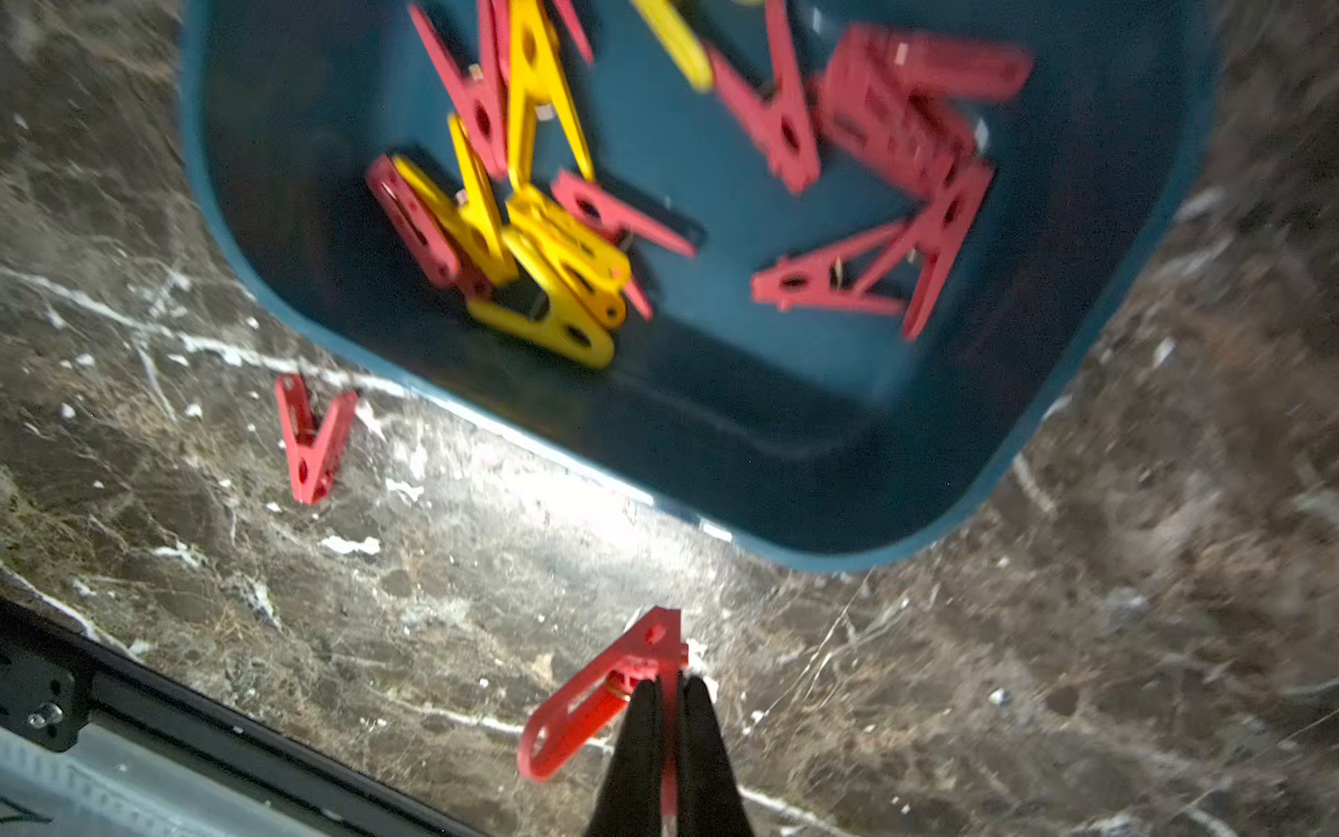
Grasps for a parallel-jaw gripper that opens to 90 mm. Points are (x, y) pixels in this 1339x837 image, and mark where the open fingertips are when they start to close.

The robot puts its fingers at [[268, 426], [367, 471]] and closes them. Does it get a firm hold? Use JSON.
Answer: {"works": true}

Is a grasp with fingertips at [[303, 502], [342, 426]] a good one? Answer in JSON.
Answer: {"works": false, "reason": "finger_hits_object"}

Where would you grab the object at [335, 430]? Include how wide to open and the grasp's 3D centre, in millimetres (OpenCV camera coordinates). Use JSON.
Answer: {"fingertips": [[276, 428], [370, 453]], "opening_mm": 46, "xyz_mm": [-159, 5, 220]}

